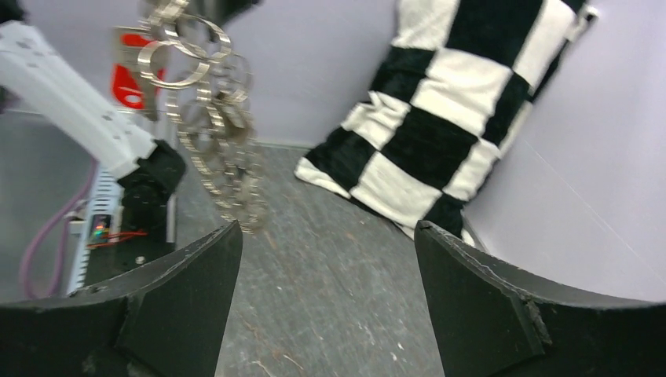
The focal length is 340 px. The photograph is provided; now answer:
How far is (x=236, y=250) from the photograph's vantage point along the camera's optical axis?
14.0cm

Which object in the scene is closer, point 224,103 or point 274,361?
point 224,103

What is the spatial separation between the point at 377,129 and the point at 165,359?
27.19 inches

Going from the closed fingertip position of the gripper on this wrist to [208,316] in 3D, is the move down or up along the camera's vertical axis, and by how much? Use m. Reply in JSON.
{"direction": "down", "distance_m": 0.024}

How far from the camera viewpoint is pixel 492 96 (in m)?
0.671

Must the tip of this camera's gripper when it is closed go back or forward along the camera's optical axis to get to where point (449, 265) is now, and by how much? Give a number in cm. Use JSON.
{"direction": "back", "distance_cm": 4.4}

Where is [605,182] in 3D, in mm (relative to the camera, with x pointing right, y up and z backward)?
(526, 14, -644)

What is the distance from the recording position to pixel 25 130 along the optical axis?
1.975 ft

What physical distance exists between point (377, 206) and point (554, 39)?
486mm

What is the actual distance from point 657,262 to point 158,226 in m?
0.841

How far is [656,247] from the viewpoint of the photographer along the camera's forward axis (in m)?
0.576

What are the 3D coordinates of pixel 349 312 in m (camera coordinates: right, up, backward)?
(0.031, -0.212, -0.582)

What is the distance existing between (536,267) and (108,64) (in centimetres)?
100.1

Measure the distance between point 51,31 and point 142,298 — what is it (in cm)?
76.3

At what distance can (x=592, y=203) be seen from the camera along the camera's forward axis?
66.2 centimetres

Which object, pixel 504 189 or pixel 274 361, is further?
pixel 504 189

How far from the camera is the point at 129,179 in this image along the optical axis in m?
0.458

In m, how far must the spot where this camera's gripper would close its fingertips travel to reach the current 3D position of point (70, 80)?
0.430

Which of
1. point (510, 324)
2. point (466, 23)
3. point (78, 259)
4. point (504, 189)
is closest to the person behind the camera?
point (510, 324)

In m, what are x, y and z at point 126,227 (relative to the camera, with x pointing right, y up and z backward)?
(-0.324, -0.059, -0.532)

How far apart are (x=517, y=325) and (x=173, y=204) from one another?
625mm

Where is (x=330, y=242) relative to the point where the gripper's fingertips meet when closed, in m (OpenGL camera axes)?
(-0.001, -0.088, -0.528)

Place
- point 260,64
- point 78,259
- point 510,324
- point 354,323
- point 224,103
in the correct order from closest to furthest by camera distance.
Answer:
point 510,324 < point 224,103 < point 78,259 < point 354,323 < point 260,64

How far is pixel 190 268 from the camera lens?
0.310ft

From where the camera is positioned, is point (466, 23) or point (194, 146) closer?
point (194, 146)

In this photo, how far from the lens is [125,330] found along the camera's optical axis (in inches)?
2.56

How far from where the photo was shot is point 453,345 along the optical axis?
103 mm
